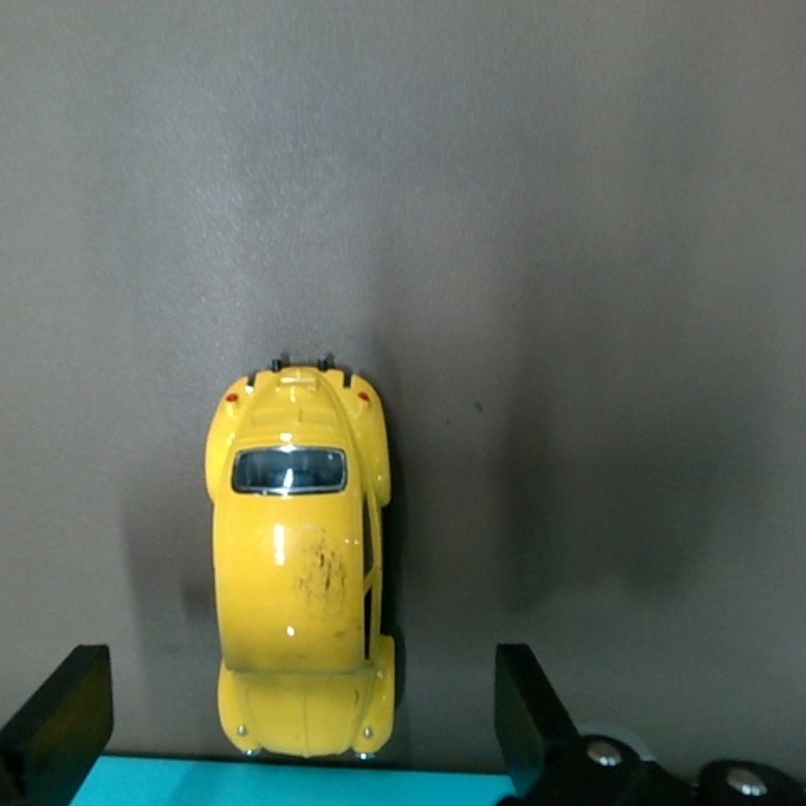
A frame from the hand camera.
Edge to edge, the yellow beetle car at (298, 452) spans 4.0cm.
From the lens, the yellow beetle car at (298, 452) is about 15.1cm away.
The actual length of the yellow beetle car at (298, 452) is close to 10.1cm.
